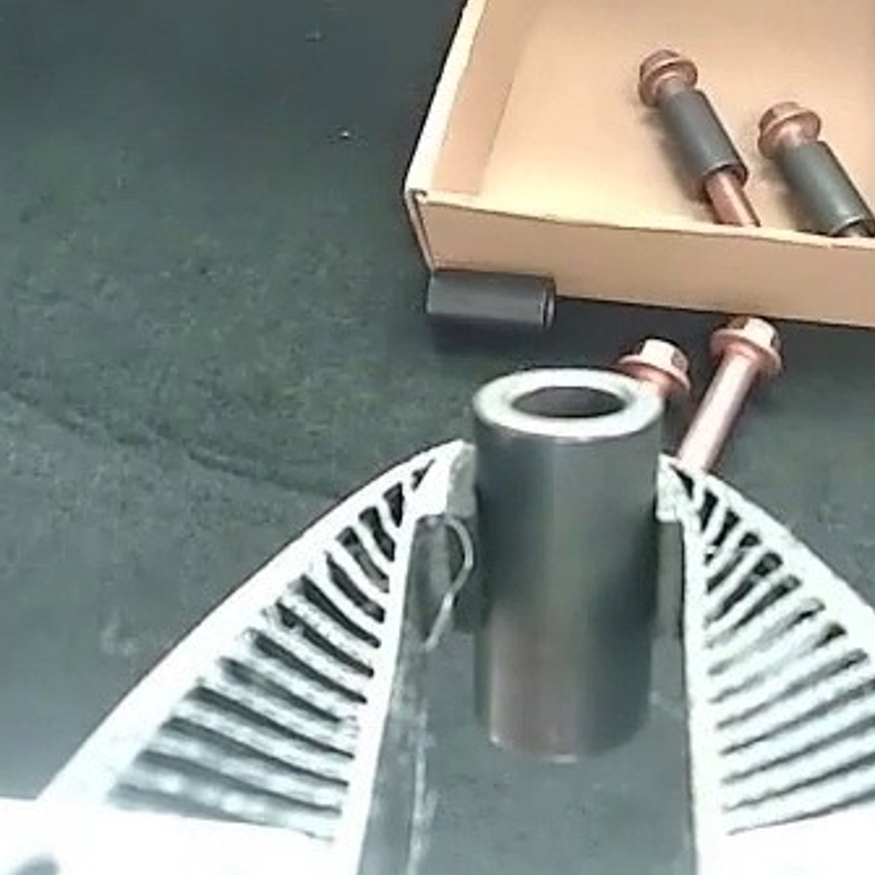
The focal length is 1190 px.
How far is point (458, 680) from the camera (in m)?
0.29
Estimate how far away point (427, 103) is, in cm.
42.6
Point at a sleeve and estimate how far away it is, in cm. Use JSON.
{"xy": [565, 599], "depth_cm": 12.4}
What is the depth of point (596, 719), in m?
0.13
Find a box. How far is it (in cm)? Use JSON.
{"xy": [599, 82], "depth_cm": 42.0}
